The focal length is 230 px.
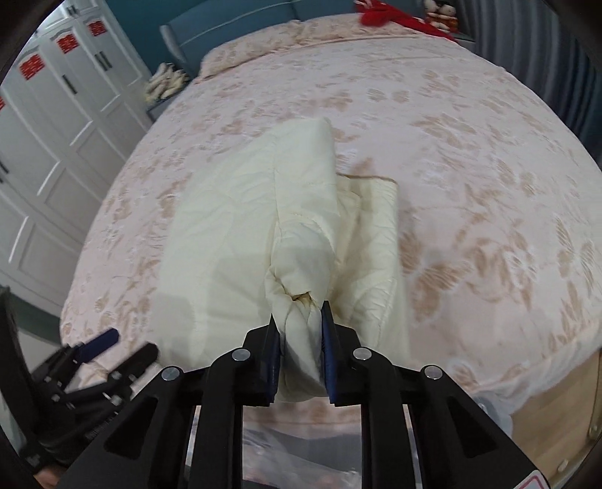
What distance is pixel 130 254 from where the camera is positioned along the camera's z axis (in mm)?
443

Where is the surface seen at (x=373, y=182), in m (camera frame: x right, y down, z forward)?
(0.062, -0.061, 0.190)

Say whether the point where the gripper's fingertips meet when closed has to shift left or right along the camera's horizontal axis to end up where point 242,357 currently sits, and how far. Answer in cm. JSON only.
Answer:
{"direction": "left", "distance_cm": 2.3}

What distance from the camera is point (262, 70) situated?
842 millimetres

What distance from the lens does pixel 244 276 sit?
16.5 cm

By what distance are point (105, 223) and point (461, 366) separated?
3.054ft

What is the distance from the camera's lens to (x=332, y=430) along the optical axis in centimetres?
20.5

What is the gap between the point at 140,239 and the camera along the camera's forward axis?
1.502ft

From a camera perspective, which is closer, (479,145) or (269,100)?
(479,145)

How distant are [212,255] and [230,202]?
48mm

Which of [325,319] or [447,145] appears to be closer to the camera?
[325,319]

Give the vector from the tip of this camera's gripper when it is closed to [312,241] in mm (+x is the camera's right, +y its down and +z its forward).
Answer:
(5, -43, 5)

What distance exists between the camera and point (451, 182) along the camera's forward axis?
303mm

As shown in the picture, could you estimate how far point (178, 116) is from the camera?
83.2 cm

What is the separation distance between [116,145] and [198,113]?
1101mm

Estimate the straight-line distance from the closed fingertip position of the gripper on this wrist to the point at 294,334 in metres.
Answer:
0.029

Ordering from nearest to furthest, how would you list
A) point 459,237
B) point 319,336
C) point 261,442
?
point 319,336, point 261,442, point 459,237

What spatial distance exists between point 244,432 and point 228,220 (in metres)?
0.264

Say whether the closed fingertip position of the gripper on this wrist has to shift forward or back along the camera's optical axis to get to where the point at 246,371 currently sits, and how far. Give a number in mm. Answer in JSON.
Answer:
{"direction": "back", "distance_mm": 57}

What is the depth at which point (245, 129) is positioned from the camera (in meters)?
0.543

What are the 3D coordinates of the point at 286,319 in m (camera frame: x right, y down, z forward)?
(-0.007, 0.030, 0.104)

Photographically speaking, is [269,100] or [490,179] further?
[269,100]

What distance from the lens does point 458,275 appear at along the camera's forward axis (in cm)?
23.7

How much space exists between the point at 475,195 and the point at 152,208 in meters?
0.687

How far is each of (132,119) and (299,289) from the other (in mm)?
2163

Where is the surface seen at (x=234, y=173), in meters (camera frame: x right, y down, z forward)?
(-0.063, -0.074, 0.203)

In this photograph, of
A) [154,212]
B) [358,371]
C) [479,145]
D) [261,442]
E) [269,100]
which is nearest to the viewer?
[358,371]
